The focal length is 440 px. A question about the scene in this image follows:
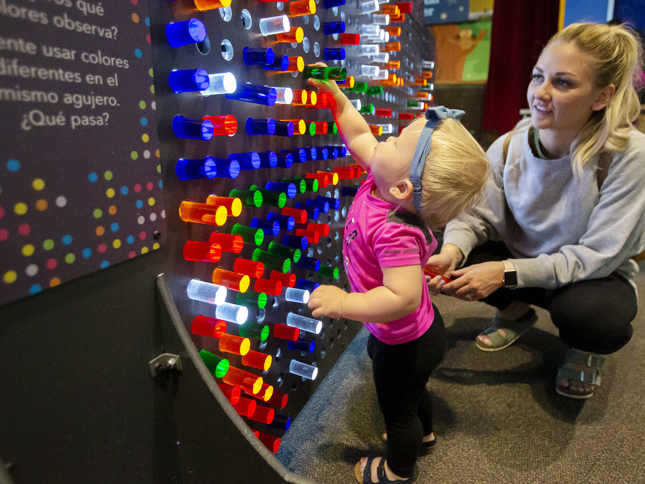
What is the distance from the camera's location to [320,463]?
37.5 inches

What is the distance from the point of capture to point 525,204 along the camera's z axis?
1.19 m

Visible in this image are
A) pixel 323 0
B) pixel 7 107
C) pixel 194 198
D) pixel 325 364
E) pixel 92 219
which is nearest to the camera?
pixel 7 107

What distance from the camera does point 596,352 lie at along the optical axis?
106 cm

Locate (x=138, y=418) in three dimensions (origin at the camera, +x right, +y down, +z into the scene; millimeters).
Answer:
(-250, 239, 604)

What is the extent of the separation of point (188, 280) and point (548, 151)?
3.26 feet

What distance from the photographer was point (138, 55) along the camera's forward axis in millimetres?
531

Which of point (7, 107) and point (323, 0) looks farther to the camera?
point (323, 0)

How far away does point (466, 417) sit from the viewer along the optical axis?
3.61ft

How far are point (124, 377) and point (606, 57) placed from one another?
3.81 feet

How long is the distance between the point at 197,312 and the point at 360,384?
26.2 inches

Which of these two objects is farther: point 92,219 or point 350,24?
point 350,24

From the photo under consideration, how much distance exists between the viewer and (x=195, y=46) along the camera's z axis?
633 millimetres

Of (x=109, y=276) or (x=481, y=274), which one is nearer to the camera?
(x=109, y=276)

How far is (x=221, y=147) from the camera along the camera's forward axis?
27.8 inches

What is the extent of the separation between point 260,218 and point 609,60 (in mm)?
870

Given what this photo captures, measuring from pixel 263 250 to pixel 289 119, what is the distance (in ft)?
0.91

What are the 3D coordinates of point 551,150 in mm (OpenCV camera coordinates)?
(612, -244, 1154)

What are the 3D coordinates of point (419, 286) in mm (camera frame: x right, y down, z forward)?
(155, 71, 693)

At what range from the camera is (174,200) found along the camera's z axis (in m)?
0.62

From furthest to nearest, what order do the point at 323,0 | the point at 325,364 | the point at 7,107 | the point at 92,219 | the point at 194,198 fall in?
the point at 325,364 → the point at 323,0 → the point at 194,198 → the point at 92,219 → the point at 7,107

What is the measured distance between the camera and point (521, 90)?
3744 mm

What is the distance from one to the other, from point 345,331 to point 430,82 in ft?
4.49
